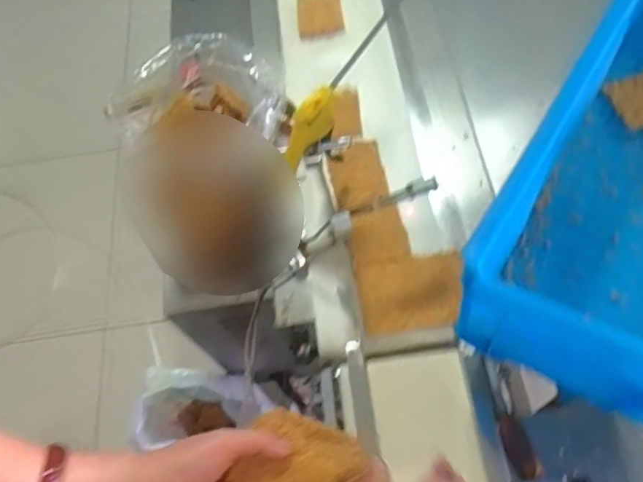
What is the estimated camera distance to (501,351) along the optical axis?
0.488m

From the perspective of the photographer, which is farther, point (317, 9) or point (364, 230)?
point (317, 9)

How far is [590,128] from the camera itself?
2.009ft

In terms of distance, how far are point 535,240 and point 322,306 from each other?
248 mm

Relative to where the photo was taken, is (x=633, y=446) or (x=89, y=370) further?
(x=89, y=370)

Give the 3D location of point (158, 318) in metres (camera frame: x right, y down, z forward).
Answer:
(-0.414, 0.197, 1.431)

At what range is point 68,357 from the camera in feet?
4.672

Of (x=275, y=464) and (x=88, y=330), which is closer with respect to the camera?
(x=275, y=464)

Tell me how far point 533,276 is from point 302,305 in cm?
26.2

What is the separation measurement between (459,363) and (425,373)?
3.8 cm

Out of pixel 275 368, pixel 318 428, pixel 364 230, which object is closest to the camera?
pixel 318 428

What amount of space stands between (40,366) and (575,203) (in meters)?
1.326

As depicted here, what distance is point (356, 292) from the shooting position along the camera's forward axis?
2.114 ft

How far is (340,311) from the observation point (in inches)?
25.05

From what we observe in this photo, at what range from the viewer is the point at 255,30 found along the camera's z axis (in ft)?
2.894

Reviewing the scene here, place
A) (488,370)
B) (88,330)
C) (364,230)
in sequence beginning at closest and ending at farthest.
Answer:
1. (488,370)
2. (364,230)
3. (88,330)

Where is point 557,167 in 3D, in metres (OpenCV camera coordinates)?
(0.253, -0.078, 0.590)

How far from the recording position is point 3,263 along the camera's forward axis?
1564 mm

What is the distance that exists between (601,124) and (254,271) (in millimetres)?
417

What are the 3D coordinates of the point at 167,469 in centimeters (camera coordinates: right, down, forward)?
(-12.1, 17.9, 44.2)

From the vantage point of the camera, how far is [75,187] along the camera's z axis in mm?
1730

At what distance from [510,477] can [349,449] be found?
16.2 centimetres

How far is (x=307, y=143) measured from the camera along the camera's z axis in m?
0.606
